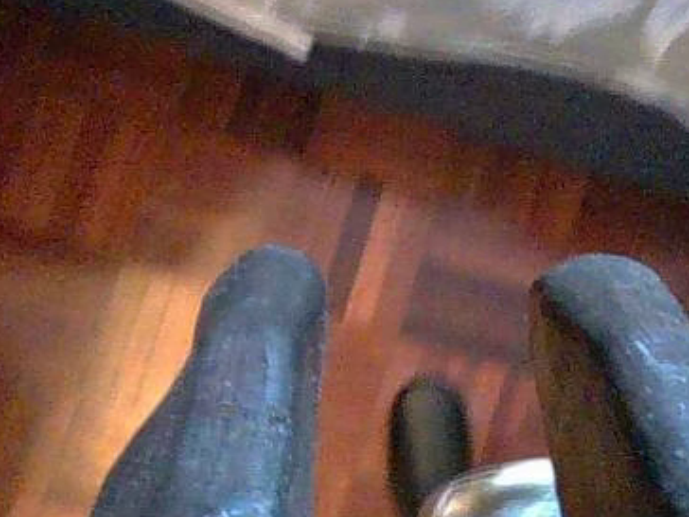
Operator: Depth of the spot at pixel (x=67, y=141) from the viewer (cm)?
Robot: 70.7
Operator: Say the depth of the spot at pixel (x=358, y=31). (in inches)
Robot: 16.5
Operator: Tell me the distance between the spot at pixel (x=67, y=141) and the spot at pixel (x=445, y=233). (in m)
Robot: 0.354
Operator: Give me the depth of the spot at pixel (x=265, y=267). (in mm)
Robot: 91
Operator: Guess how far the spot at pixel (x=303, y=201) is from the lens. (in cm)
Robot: 70.0
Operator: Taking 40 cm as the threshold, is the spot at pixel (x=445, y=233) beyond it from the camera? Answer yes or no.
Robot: Yes
